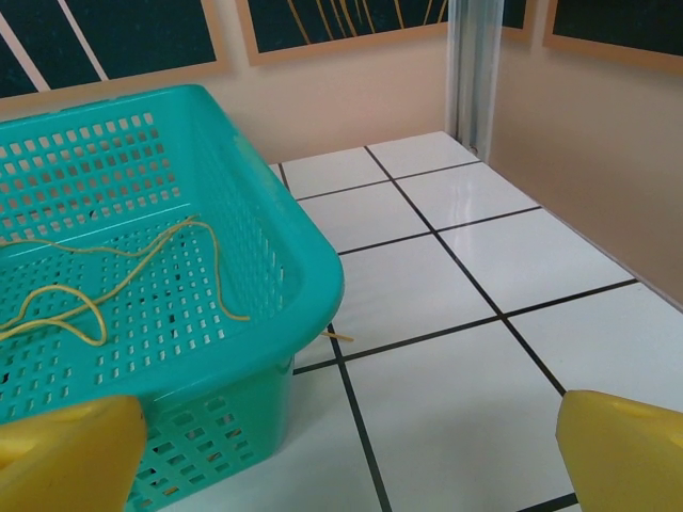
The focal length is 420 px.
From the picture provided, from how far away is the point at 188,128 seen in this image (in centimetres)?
37.5

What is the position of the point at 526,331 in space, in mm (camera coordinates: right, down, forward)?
(106, 40, 239)

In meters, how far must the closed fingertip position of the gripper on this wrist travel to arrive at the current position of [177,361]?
0.05

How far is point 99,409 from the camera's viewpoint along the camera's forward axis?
82 millimetres

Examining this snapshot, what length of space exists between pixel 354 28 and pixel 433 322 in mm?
336

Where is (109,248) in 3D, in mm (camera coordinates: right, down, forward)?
(-198, -11, 358)

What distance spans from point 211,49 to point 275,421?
1.250 feet

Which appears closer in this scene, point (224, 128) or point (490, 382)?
point (490, 382)

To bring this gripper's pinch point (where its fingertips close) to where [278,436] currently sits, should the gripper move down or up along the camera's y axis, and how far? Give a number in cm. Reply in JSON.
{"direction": "down", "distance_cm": 4.2}

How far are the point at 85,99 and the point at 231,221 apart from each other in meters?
0.27

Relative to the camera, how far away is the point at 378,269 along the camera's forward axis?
300 millimetres

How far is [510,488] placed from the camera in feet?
0.57

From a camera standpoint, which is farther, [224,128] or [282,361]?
[224,128]

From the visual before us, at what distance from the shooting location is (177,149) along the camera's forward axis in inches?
15.07

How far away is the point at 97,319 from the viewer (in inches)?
11.20

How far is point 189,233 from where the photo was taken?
1.198 ft

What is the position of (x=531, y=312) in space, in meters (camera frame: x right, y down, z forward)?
(0.114, 0.031, 0.250)

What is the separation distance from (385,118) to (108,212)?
31.4cm

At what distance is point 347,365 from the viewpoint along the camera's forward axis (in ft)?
0.77

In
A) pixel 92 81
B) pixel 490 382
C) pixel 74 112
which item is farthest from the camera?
pixel 92 81

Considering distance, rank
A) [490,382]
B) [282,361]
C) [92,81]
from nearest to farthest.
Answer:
[282,361]
[490,382]
[92,81]

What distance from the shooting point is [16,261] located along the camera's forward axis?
356 millimetres

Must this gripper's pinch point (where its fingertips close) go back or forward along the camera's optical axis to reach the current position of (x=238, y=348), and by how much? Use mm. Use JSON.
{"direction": "forward", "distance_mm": 20}

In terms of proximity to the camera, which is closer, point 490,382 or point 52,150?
point 490,382

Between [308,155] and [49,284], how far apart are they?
291 millimetres

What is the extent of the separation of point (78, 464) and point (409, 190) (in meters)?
0.35

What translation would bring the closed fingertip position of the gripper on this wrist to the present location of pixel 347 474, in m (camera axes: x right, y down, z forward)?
(0.001, 0.060, 0.092)
